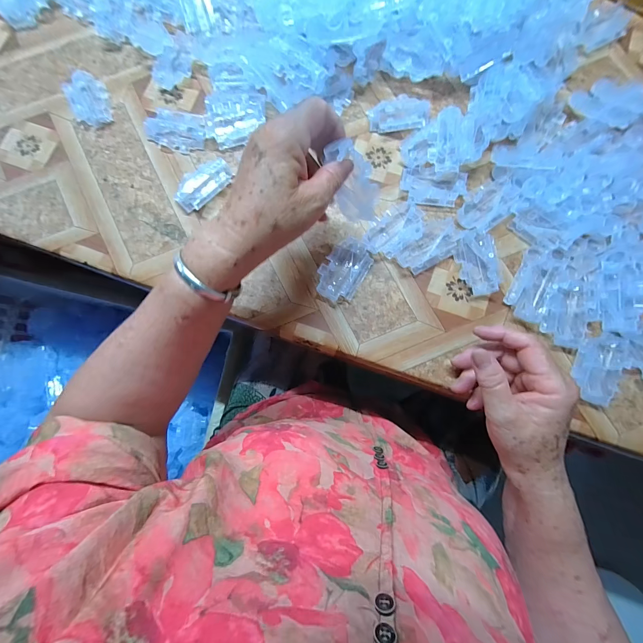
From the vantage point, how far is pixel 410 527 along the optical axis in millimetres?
224

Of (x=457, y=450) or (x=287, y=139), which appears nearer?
(x=287, y=139)

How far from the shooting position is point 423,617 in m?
0.164

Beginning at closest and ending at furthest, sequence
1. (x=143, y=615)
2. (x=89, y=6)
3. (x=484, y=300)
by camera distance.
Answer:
1. (x=143, y=615)
2. (x=484, y=300)
3. (x=89, y=6)

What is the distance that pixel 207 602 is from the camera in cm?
15.0

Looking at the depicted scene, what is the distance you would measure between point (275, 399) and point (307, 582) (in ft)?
0.891

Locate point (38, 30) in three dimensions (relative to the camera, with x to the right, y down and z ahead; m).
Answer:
(-0.355, -0.365, 0.371)

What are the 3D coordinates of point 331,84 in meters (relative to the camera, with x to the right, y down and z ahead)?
(0.011, -0.278, 0.347)

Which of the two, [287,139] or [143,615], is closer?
[143,615]

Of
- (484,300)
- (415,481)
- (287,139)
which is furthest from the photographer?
(484,300)

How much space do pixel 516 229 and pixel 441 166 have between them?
10.7cm

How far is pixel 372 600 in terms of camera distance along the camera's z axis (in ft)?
0.537

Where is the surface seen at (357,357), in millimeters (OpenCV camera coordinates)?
(38, 37, 308)

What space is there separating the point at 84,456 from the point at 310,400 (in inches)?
10.50

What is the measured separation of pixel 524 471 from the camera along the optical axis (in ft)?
0.789

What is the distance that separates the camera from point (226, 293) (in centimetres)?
22.7

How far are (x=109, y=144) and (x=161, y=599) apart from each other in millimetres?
435

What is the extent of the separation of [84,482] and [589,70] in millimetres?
641

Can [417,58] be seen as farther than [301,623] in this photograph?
Yes

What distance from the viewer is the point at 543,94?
31.5cm

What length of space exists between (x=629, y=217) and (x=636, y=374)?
17.2 cm

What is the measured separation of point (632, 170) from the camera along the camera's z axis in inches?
12.62

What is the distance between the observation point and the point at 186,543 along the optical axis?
17.1 cm
